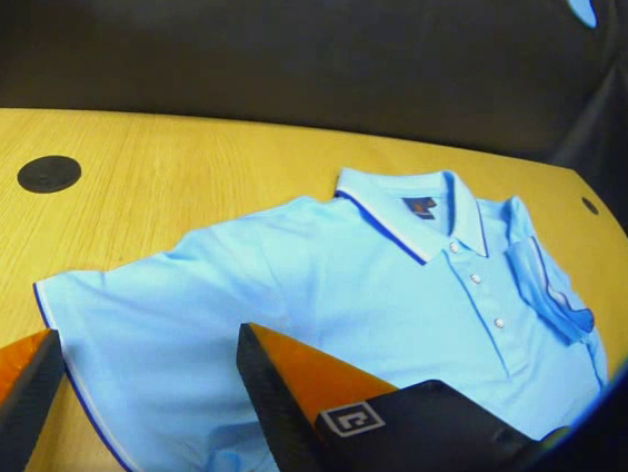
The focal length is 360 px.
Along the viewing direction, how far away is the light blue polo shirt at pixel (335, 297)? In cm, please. 22.3 centimetres
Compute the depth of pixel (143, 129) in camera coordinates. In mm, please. 309 millimetres
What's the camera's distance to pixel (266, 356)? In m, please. 0.132 metres
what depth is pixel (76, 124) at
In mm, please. 278 millimetres
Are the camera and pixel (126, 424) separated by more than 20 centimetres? no
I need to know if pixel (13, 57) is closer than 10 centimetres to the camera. no
